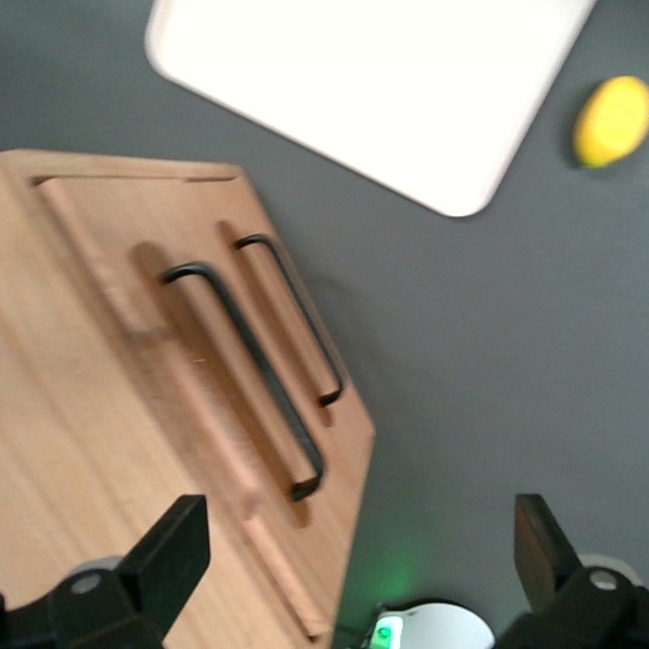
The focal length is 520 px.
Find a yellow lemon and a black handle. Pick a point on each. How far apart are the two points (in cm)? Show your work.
Yellow lemon: pixel (615, 121), depth: about 47.7 cm
Black handle: pixel (303, 490), depth: about 34.1 cm
Difference across the image: about 39.7 cm
Depth difference = 47.7 - 34.1 = 13.6 cm
Total distance = sqrt(difference across the image^2 + depth difference^2) = sqrt(39.7^2 + 13.6^2) = 42.0 cm
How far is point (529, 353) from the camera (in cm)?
59.1
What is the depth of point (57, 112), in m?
0.559
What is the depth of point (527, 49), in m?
0.500
